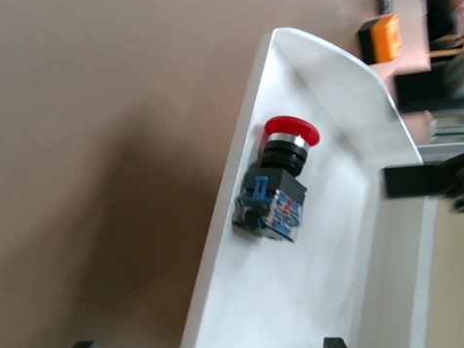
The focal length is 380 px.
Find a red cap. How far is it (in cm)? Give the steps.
Position in the image: (289, 125)
Endpoints: (268, 121), (320, 136)
Span in pixels = √((320 - 268)² + (136 - 121)²) = 54 px
Physical span ≈ 4.0 cm
Distance from the camera = focal length · physical span / span in pixels = 380 · 4.0 / 54 = 28.1 cm
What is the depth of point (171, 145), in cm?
39.1
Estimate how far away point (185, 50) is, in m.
0.40
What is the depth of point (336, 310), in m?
0.35
